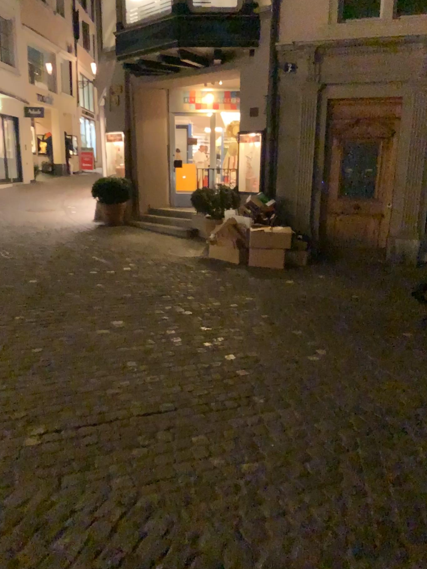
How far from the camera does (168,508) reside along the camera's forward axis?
2054 millimetres

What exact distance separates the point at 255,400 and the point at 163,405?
0.56 metres

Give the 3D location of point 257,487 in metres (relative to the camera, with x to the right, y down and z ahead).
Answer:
(0.20, 0.90, 2.20)

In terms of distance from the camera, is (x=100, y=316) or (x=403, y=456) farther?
(x=100, y=316)

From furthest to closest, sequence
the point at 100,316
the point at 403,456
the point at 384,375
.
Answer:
the point at 100,316, the point at 384,375, the point at 403,456

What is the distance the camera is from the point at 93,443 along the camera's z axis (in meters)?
2.51

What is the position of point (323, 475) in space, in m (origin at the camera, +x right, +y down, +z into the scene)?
(0.51, 0.88, 2.29)

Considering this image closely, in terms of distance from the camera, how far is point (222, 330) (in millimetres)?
4297

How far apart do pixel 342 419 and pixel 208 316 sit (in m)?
2.05

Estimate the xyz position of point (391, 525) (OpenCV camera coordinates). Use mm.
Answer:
(715, 968, 2005)

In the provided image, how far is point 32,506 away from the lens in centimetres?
205

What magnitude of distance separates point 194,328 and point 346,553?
8.65 ft

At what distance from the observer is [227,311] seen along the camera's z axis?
4844mm

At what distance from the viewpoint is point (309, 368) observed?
11.7 ft

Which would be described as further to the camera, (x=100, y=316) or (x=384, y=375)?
(x=100, y=316)

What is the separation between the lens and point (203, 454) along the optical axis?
8.04ft

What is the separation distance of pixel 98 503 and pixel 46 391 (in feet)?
3.81

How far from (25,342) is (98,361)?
728 millimetres

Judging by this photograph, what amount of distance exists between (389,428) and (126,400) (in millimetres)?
1503

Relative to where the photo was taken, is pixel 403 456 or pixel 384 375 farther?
pixel 384 375

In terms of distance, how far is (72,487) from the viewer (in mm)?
2170

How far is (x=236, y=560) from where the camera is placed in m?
1.80

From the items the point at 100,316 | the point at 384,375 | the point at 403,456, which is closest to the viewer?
the point at 403,456
